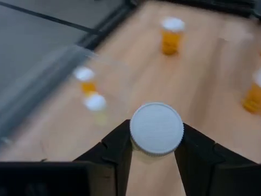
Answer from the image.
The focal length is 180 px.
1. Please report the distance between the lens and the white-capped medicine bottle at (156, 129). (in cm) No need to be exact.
Depth: 8 centimetres.
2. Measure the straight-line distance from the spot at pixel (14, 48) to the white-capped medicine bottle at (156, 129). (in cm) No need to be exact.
Close to 192 centimetres.
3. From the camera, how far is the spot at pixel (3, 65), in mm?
Roughly 1482 millimetres from the viewpoint.
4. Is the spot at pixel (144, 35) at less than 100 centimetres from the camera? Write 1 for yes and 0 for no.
1
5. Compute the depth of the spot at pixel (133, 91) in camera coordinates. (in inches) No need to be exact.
The camera is 13 inches from the spot at pixel (133, 91).
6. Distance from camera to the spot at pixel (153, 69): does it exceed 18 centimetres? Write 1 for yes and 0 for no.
1
